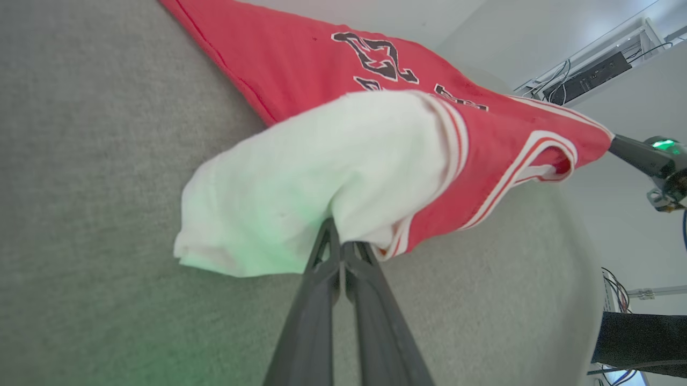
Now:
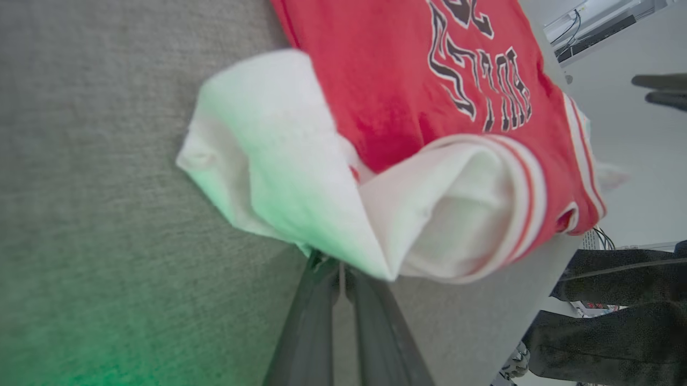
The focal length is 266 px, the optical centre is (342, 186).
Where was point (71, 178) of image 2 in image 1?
out of view
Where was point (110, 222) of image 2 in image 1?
out of view
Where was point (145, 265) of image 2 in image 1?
out of view
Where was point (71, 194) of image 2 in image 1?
out of view
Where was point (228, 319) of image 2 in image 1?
out of view
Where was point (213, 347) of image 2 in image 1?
out of view
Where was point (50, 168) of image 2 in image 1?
out of view
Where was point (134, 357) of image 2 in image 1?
out of view
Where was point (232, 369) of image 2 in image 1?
out of view
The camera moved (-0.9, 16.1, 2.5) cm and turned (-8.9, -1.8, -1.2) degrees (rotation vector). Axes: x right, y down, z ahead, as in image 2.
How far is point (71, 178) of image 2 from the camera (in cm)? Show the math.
Match in image 1: out of view, so can't triangulate
Estimated depth ≈ 6.5 cm
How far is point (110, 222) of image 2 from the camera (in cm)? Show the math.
Match in image 1: out of view, so can't triangulate
Estimated depth ≈ 6.8 cm
